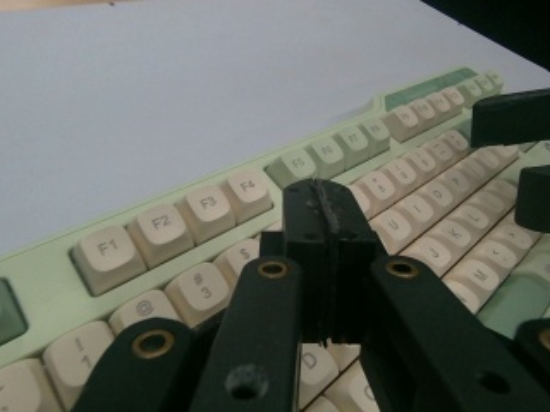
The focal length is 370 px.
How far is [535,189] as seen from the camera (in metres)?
0.121

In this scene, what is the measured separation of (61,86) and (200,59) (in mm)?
100

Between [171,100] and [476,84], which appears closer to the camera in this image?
[171,100]

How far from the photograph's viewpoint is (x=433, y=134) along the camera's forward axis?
0.220 m

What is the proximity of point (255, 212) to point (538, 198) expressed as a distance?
0.098 meters

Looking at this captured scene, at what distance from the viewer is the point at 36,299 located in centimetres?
11.1

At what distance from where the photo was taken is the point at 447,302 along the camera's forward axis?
62 mm

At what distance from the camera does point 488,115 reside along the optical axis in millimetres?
177

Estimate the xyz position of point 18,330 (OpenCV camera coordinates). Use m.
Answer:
(-0.072, 0.035, 0.103)

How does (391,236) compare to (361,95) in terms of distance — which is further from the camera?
(361,95)

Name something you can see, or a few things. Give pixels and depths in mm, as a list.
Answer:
- keyboard (169, 225): 128 mm

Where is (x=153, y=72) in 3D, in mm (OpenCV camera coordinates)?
(-83, -91, 255)

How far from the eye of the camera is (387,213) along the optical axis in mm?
165

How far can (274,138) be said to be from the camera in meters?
0.236

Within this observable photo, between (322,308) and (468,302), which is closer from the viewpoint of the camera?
(322,308)

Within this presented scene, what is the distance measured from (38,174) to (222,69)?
0.151 metres

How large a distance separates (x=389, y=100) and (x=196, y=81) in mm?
130

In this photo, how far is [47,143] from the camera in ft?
0.630
